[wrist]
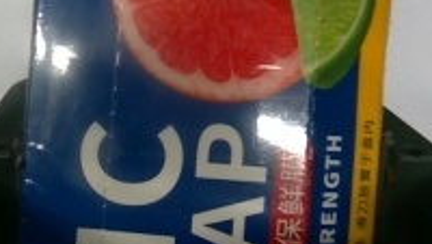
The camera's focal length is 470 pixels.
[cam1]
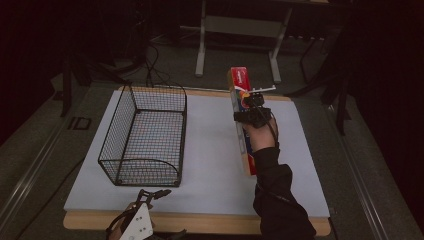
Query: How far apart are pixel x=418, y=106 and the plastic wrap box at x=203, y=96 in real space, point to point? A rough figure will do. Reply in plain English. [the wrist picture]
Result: Pixel x=418, y=106 and the plastic wrap box at x=203, y=96 are 264 millimetres apart.
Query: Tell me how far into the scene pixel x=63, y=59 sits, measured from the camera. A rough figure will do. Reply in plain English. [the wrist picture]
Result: The camera's distance to pixel x=63, y=59 comes out to 59 millimetres.
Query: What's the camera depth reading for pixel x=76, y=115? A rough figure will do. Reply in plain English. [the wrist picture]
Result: The camera is separated from pixel x=76, y=115 by 59 millimetres.
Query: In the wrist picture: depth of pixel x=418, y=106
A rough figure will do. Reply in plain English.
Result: Measured from the camera, pixel x=418, y=106 is 296 millimetres away.
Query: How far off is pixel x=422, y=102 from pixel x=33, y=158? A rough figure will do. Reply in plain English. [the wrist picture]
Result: The distance separating pixel x=33, y=158 and pixel x=422, y=102 is roughly 278 millimetres.
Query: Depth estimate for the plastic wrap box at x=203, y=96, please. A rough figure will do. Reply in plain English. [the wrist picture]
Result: The plastic wrap box at x=203, y=96 sits 60 millimetres from the camera.
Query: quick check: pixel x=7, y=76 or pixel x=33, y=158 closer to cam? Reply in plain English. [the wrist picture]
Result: Comparing pixel x=7, y=76 with pixel x=33, y=158, the nearer to the camera is pixel x=33, y=158.
